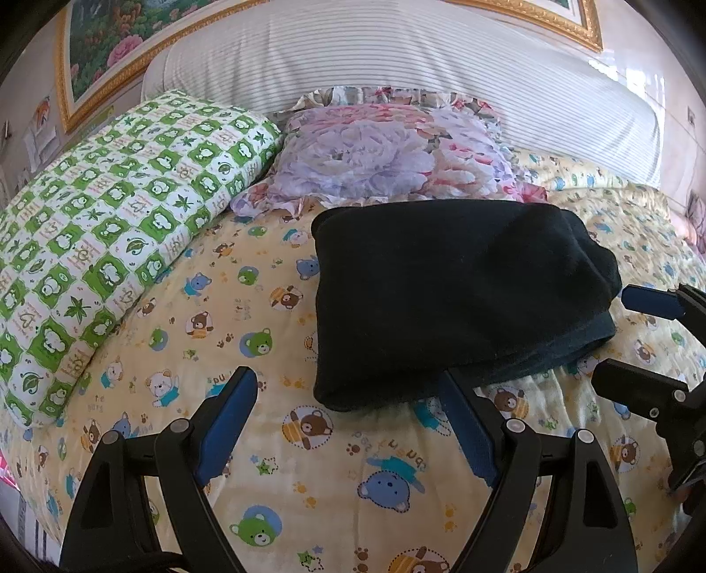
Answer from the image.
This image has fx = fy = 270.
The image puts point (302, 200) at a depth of 0.328 metres.
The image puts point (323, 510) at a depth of 0.112 metres.
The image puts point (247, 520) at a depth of 0.106 metres.
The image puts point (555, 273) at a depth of 0.138 metres.
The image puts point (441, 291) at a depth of 0.145 metres.
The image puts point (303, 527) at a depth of 0.105 metres.
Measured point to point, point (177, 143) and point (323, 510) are 0.464 metres apart.
